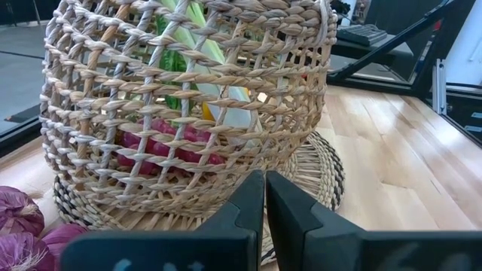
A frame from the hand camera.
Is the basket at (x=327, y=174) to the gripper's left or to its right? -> right
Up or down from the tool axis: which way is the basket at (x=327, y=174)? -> down
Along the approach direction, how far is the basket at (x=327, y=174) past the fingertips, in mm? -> 160 millimetres
